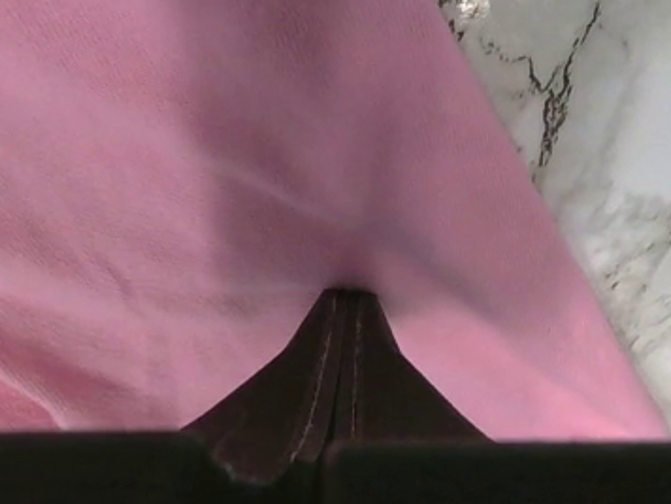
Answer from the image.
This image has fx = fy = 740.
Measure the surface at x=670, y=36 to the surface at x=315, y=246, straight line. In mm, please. Close to 69 millimetres.
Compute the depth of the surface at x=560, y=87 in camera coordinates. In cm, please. Approximately 11 centimetres.
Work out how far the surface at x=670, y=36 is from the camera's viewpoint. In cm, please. Looks like 11 centimetres.
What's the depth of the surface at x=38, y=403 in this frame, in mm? Estimated at 164 millimetres.
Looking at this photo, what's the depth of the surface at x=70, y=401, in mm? About 164 millimetres from the camera.
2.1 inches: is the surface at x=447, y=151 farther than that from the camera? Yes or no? yes
